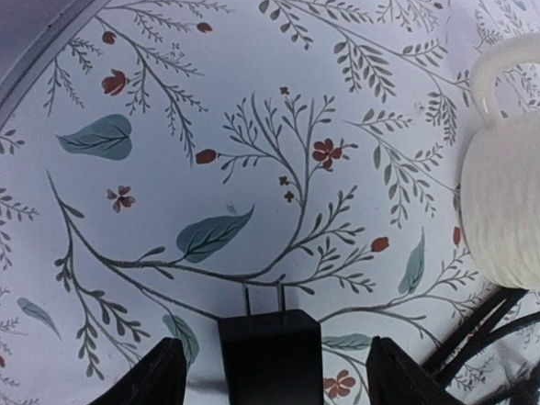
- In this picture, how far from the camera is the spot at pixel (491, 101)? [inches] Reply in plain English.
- The camera is separated from the spot at pixel (491, 101) by 5.2 in.
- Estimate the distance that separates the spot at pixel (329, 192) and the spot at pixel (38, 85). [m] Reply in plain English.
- The real-world distance between the spot at pixel (329, 192) and the spot at pixel (38, 85) is approximately 0.142 m.
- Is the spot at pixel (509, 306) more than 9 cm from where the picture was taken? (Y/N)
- Y.
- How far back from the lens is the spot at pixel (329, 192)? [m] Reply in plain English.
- In this image, the depth of the spot at pixel (329, 192) is roughly 0.133 m.
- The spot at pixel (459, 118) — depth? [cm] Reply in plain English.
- Relative to the camera, the spot at pixel (459, 118) sits at a depth of 15.3 cm.
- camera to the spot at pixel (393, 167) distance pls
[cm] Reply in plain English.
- The z-distance from the camera to the spot at pixel (393, 167) is 14.0 cm.
